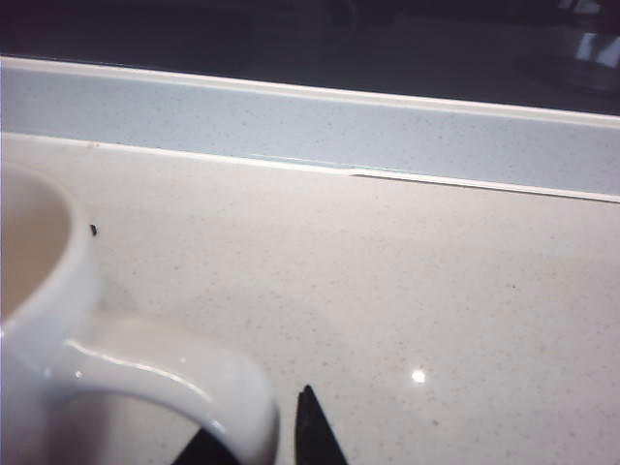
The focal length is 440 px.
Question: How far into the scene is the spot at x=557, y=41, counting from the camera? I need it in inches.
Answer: Looks like 10.6 inches.

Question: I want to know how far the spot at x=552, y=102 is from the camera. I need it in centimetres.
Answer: It's about 28.8 centimetres away.

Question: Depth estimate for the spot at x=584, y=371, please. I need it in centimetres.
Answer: About 17.4 centimetres from the camera.

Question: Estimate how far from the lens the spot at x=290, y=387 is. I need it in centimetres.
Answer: Roughly 16.1 centimetres from the viewpoint.

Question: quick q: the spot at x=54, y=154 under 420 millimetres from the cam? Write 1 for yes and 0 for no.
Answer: 1

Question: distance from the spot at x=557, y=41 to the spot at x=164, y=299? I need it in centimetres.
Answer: Somewhere around 27.0 centimetres.

